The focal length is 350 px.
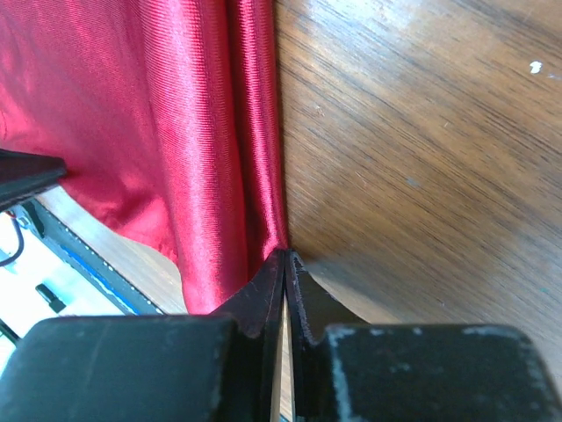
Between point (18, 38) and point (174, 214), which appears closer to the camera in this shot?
point (174, 214)

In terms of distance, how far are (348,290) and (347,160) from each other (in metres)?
0.062

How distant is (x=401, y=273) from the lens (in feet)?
0.393

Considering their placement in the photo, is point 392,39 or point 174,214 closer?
point 392,39

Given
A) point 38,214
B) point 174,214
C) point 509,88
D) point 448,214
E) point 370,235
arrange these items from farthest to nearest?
point 38,214 → point 174,214 → point 370,235 → point 448,214 → point 509,88

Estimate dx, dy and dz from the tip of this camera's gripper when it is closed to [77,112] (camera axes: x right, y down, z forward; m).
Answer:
(-0.108, -0.072, 0.028)

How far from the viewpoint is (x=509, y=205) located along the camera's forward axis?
0.276 ft

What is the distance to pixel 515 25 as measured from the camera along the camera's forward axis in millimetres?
64

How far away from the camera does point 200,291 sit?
0.520ft

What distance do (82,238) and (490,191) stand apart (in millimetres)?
376

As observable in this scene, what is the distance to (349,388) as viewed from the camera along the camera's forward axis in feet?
0.099

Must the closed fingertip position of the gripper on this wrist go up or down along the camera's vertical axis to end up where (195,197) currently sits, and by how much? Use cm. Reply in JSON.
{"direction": "up", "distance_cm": 2.5}

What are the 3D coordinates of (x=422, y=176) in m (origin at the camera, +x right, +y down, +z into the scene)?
(0.036, -0.011, 0.093)

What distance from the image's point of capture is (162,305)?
32.8 centimetres

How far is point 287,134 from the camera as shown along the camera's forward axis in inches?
4.37

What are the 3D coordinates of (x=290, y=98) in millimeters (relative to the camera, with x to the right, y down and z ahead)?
(1, -35, 102)

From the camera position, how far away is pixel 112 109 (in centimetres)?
15.6

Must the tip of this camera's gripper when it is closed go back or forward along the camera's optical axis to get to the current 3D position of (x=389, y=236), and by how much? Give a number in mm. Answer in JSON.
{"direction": "back", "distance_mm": 37}

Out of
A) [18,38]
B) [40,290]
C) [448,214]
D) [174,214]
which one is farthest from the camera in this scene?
[40,290]

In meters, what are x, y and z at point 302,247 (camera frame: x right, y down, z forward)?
(0.006, 0.013, 0.143)

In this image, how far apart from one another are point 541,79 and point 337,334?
6.7 centimetres

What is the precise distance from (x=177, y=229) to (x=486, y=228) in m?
0.114

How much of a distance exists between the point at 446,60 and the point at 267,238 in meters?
0.090

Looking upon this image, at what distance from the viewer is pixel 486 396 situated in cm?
3.0

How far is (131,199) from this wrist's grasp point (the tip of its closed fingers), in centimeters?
10.4

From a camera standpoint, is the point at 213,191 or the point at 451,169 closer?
the point at 451,169
